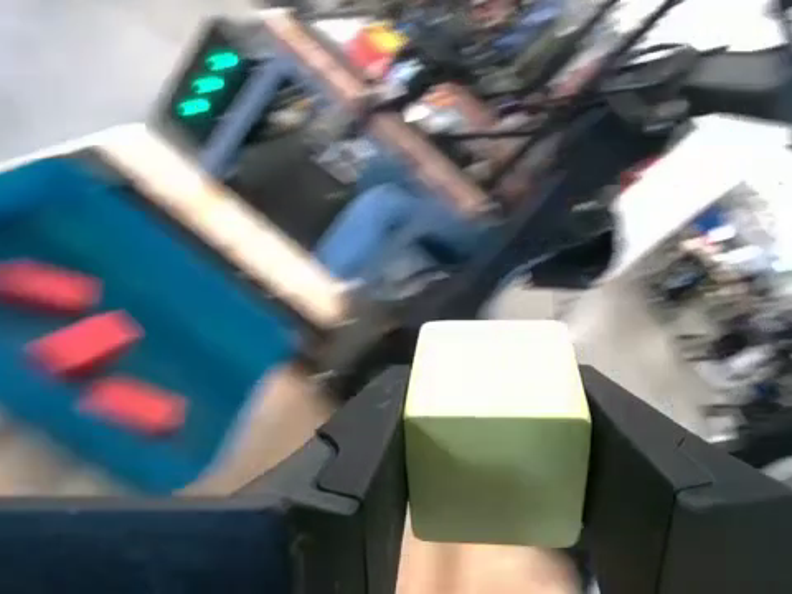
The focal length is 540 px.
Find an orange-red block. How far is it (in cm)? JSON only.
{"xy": [122, 401], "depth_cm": 40.2}
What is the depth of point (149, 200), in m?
0.573
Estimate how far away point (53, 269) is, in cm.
44.4
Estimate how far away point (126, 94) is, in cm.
218.3
